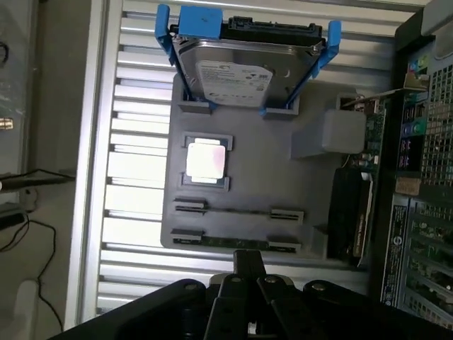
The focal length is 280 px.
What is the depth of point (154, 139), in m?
0.33
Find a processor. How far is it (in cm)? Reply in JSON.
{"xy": [205, 159], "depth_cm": 31.3}
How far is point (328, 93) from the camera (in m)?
0.33
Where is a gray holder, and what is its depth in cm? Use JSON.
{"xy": [241, 162], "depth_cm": 32.6}
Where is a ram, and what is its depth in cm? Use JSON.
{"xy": [237, 243], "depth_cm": 32.2}
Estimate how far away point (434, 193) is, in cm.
25.4
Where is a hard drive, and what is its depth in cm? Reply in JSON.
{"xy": [237, 71], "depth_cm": 21.8}
